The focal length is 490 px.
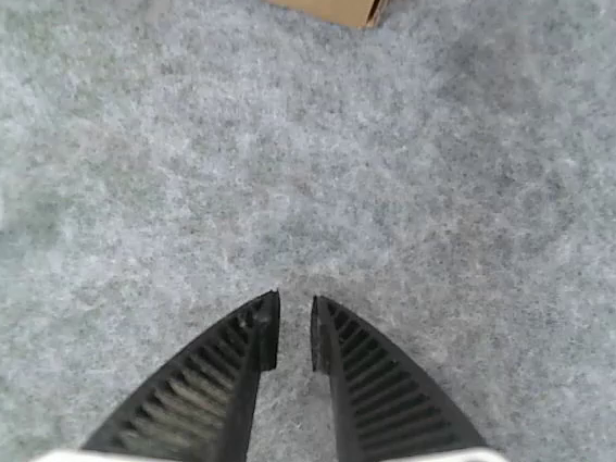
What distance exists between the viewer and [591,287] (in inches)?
5.63

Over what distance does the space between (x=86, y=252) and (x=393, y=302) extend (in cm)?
8.6

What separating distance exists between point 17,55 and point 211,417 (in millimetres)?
117

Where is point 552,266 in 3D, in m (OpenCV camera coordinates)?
(0.073, 0.011, 0.143)

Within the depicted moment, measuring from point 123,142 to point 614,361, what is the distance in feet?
0.512

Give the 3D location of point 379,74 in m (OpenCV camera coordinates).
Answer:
(0.021, -0.047, 0.146)

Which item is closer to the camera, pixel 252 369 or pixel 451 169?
pixel 252 369

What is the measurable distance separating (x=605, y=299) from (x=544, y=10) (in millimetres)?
90

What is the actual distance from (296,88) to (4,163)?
0.083 m

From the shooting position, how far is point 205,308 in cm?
13.7

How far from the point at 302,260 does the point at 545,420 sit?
0.084m

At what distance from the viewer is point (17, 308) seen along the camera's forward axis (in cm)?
13.5

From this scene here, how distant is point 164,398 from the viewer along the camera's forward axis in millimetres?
91

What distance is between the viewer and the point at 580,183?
14.5cm

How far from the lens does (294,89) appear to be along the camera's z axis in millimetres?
144

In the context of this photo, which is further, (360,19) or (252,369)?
(360,19)

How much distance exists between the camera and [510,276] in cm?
14.2

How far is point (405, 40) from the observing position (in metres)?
0.147

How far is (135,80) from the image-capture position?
0.467ft

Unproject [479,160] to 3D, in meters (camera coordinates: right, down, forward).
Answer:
(0.051, -0.021, 0.144)

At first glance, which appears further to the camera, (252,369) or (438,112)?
(438,112)
